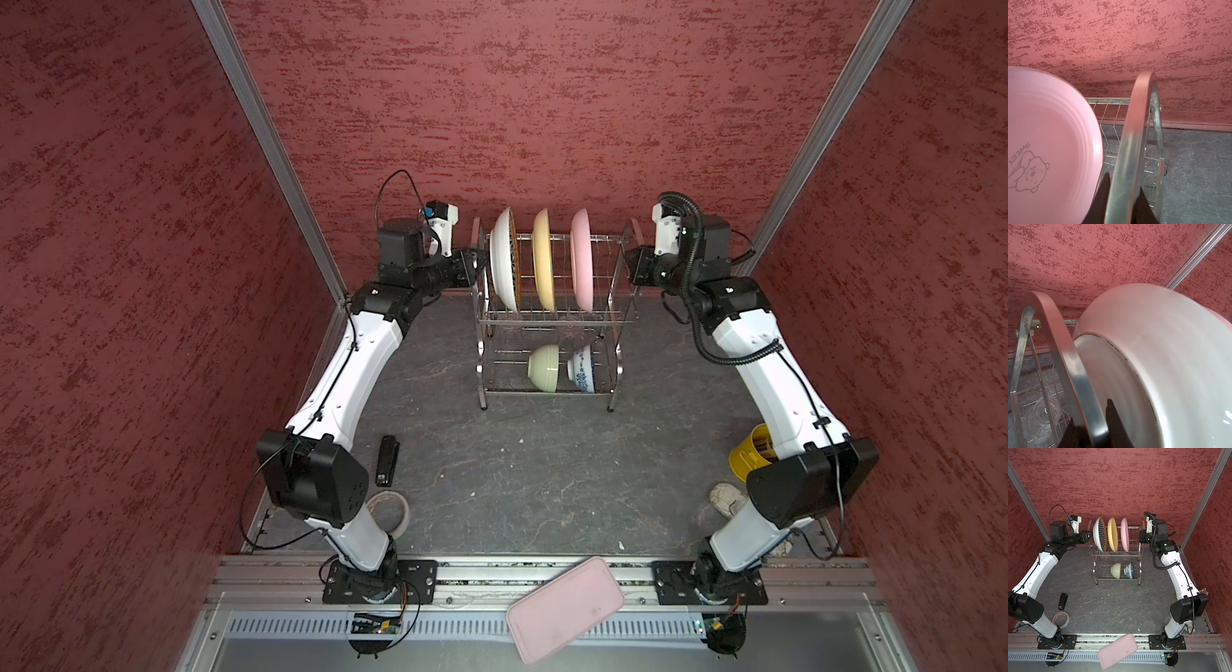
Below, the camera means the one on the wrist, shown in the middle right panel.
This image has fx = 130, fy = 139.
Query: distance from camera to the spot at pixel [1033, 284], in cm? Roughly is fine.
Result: 28 centimetres
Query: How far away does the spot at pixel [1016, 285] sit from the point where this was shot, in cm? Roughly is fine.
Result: 25 centimetres
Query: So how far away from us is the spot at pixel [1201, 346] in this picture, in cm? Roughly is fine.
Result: 8 centimetres
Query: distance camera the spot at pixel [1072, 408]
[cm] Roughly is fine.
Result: 6 centimetres
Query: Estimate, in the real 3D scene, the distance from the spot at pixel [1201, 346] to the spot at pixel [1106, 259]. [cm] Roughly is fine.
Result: 36 centimetres
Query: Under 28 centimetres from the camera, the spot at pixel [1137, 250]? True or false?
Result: false
